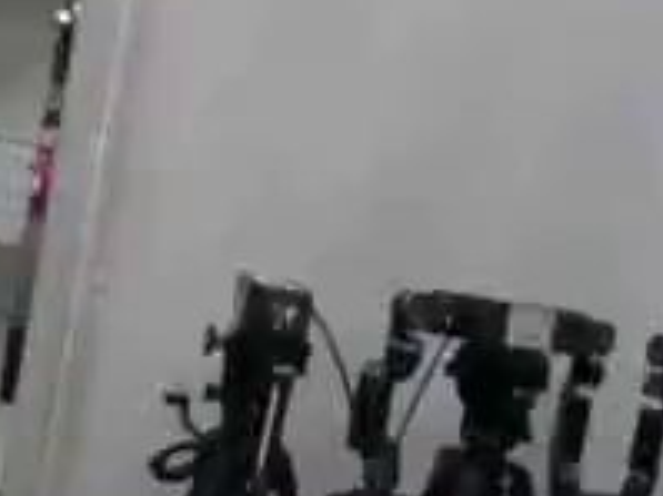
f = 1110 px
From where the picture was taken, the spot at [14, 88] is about 1.42 metres away.
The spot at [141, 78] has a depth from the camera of 1.55 metres.
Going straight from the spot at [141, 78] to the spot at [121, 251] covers 0.24 metres.
